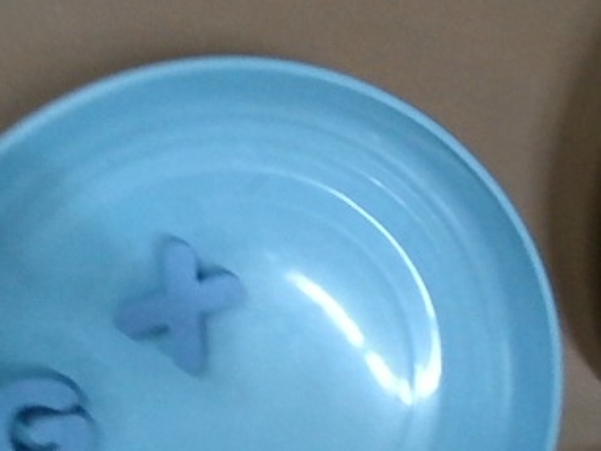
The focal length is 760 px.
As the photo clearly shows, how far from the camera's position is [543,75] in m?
0.250

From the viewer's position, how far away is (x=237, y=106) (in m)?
0.214

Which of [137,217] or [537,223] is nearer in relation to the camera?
[137,217]

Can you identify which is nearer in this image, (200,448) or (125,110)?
(125,110)

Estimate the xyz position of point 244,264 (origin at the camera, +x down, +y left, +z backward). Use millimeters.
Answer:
(12, 16, -226)

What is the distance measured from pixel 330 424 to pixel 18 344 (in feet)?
0.316

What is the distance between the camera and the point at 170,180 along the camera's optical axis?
0.716 feet

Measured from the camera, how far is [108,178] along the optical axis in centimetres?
21.3

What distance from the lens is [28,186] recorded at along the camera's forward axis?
0.669ft

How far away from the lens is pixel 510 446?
9.24 inches

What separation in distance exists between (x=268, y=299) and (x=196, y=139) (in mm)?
52

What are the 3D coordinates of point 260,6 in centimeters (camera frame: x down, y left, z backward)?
(-6.5, 1.2, -22.9)

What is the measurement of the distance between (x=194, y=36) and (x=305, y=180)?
0.175 ft

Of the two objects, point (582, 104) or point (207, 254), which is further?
point (582, 104)

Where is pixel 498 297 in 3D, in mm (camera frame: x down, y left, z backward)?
(22, -61, -231)

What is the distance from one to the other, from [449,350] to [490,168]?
6.1 centimetres

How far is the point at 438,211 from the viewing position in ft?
0.747

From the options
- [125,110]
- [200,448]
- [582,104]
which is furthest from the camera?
[582,104]

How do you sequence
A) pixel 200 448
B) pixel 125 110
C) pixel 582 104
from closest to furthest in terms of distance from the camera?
pixel 125 110
pixel 200 448
pixel 582 104

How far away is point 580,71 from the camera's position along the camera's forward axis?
253mm

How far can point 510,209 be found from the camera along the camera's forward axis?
216 mm

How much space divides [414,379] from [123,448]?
0.092m

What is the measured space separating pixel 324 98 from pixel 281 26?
3.3 cm
